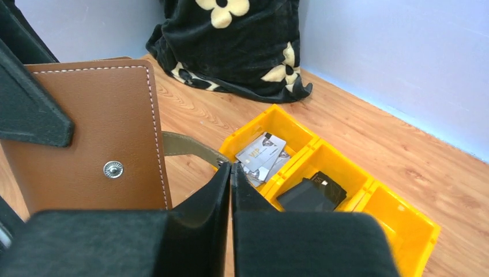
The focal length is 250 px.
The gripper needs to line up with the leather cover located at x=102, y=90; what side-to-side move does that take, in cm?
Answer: 5.9 left
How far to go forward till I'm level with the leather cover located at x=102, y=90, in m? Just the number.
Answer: 0.008
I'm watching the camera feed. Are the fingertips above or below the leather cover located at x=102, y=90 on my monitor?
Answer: below
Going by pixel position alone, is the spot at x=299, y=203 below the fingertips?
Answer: yes
